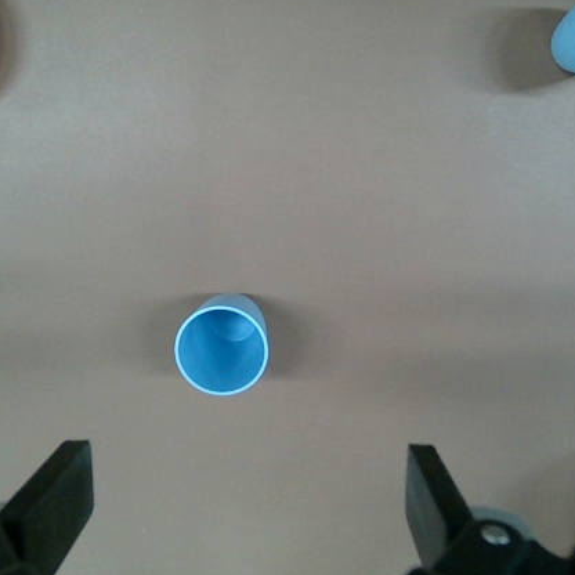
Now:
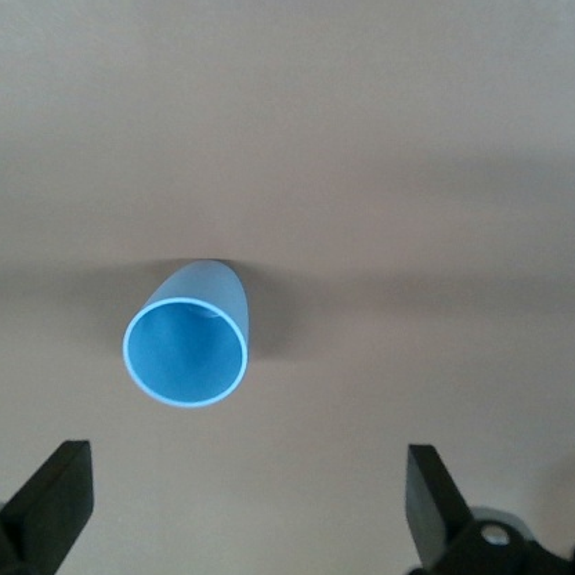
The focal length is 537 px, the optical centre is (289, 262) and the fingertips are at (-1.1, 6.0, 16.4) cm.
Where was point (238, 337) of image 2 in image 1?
[262, 339]
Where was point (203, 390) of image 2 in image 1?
[233, 383]
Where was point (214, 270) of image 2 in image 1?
[241, 297]
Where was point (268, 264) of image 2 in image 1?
[282, 298]
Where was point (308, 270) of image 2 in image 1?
[313, 303]
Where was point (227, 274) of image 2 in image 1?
[250, 302]
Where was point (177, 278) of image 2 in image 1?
[215, 298]
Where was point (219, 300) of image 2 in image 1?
[248, 311]
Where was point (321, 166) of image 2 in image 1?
[323, 223]
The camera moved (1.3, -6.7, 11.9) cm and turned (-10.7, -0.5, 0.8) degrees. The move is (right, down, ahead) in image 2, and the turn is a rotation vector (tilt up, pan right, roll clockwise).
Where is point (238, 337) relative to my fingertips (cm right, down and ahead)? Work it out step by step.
Match in image 1: (262, 339)
Lens distortion: small
Corrected for the turn = (262, 339) rotated by (10.7, 0.5, -0.8) degrees = (267, 239)
Parallax in y = 239 - 337 = -98 px
Pixels from centre = 239 - 262 = -23 px
Depth = (focal length * move down - pixels from centre * move ahead) / parallax = (537 * (-6.7) - (-23) * 11.9) / (-98) = (-3597.9 - (-273.7)) / (-98) = -3324.2 / (-98) = 33.9 cm
Right of the camera = (x - centre x) * depth / focal length = (238 - 289) * 33.9 / 537 = -3.2 cm
Down from the camera = (y - centre y) * depth / focal length = (337 - 262) * 33.9 / 537 = 4.7 cm
Offset = (right, down, depth) - fingertips = (-3.2, 4.7, 33.9) - (-1.1, 6.0, 16.4) = (-2.1, -1.3, 17.5) cm
Would closing now pinch that exact spot? no
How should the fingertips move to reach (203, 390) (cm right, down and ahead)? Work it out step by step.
Match in image 1: (233, 383)
Lens distortion: small
Corrected for the turn = (233, 383) rotated by (10.7, 0.5, -0.8) degrees = (240, 281)
Parallax in y = 281 - 390 = -109 px
Pixels from centre = 281 - 262 = 19 px
Depth = (focal length * move down - pixels from centre * move ahead) / parallax = (537 * (-6.7) - 19 * 11.9) / (-109) = (-3597.9 - 226.1) / (-109) = -3824 / (-109) = 35.1 cm
Right of the camera = (x - centre x) * depth / focal length = (203 - 289) * 35.1 / 537 = -5.6 cm
Down from the camera = (y - centre y) * depth / focal length = (390 - 262) * 35.1 / 537 = 8.4 cm
Offset = (right, down, depth) - fingertips = (-5.6, 8.4, 35.1) - (-1.1, 6.0, 16.4) = (-4.5, 2.4, 18.7) cm
Would closing now pinch that exact spot? no
